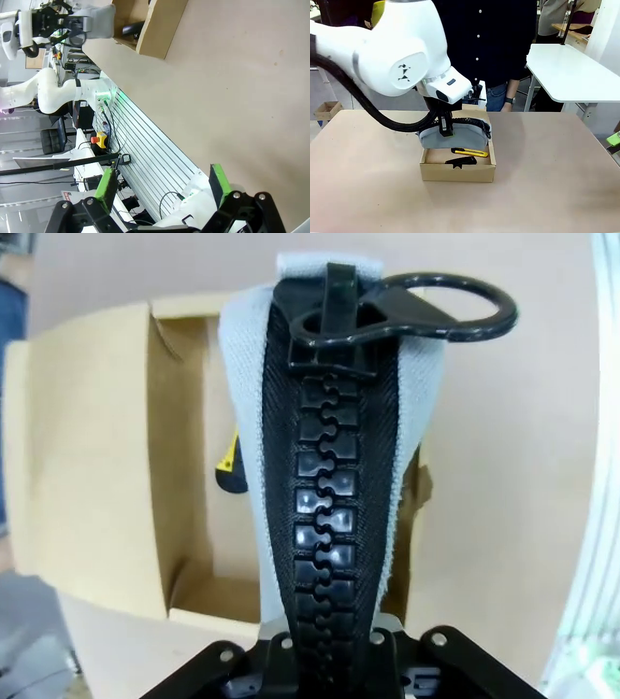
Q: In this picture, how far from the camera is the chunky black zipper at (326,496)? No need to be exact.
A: 8 cm.
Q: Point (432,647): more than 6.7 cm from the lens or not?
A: Yep.
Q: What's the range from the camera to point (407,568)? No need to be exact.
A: 25 cm.
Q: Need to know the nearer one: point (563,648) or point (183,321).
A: Point (183,321).
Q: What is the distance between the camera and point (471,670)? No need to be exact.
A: 9 cm.
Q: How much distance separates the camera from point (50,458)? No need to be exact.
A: 29 cm.
